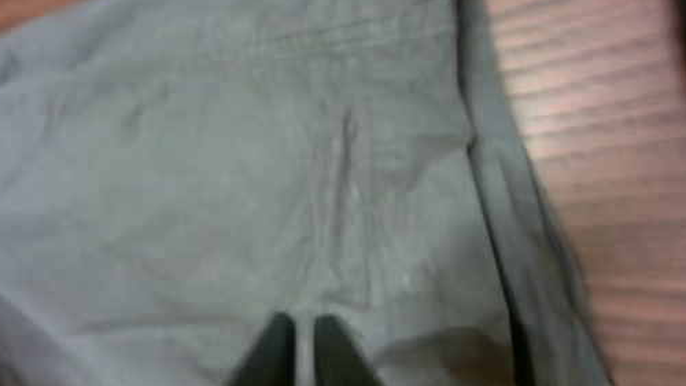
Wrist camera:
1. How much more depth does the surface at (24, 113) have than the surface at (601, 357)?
roughly 0.119m
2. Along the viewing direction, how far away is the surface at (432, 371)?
roughly 0.207m
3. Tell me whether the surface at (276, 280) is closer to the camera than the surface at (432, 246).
no
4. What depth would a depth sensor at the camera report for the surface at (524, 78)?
roughly 0.197m
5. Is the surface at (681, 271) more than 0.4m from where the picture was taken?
no
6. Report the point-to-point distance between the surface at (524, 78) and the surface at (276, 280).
roughly 0.154m
